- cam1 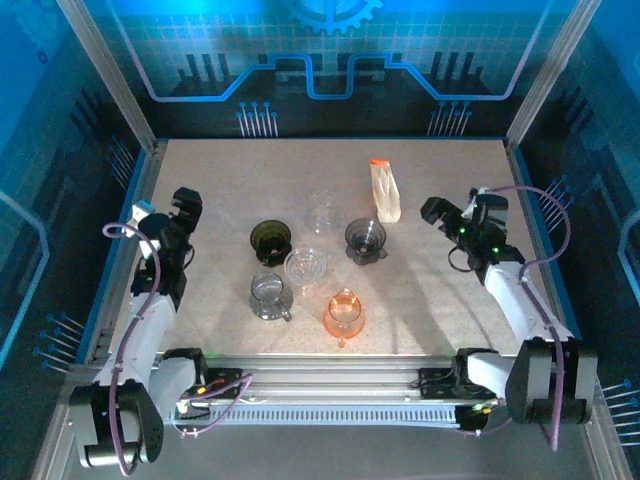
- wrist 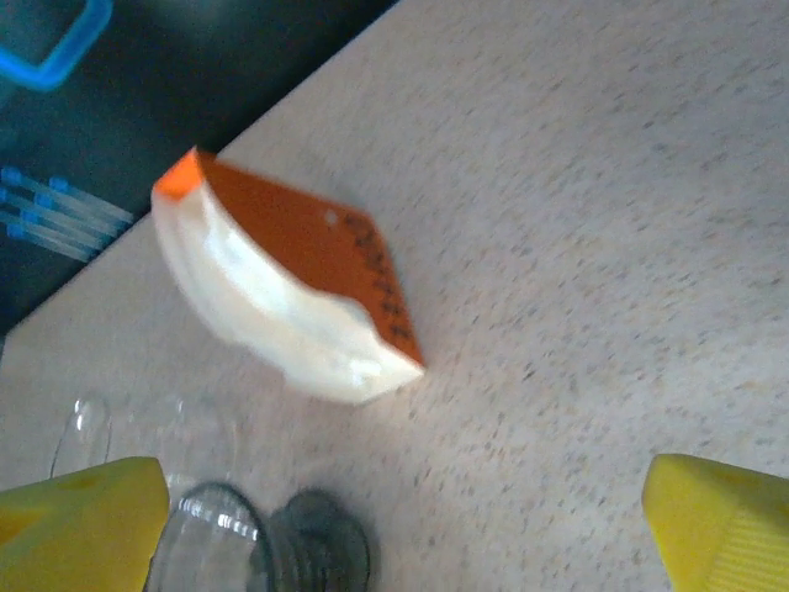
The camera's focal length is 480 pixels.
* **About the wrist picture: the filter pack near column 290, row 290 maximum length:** 18.5 centimetres
